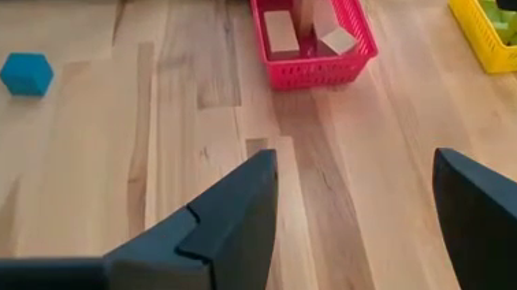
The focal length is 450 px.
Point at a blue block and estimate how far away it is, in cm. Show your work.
Pixel: (26, 71)
Endpoints: (25, 54), (25, 95)
Span in the image = 95 - 54 = 41 px
Physical span ≈ 3.9 cm
Distance = focal length × physical span / span in the image = 450 × 3.9 / 41 = 42.8 cm
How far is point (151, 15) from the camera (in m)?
0.514
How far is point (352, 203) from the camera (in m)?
0.395
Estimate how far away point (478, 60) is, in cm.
52.4
